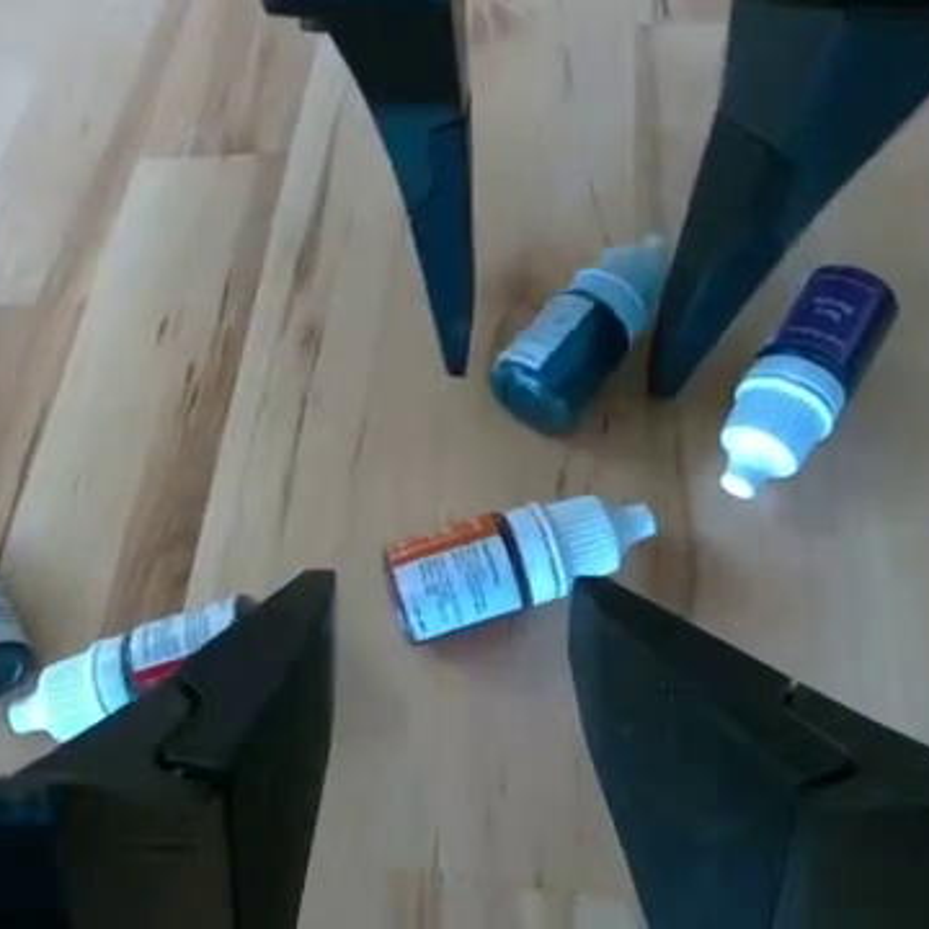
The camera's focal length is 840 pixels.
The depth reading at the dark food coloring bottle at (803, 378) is 15 centimeters.
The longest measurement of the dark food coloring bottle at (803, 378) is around 5 centimeters.
